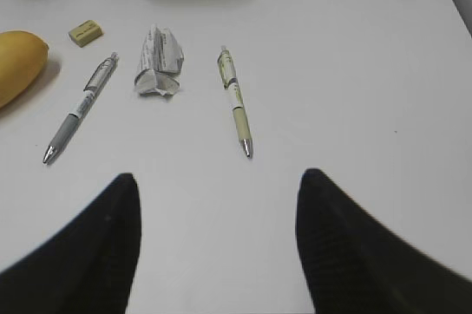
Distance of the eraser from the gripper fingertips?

Close to 420 millimeters.

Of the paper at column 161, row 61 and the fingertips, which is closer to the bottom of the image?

The fingertips are nearer the bottom of the image than the paper at column 161, row 61.

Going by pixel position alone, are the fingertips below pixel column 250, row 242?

No.

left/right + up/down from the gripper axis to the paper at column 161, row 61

Move the gripper 54 millimeters to the left and 59 millimeters down.

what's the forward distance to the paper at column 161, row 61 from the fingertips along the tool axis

328 millimeters more.

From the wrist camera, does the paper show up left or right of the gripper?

Left, I think.

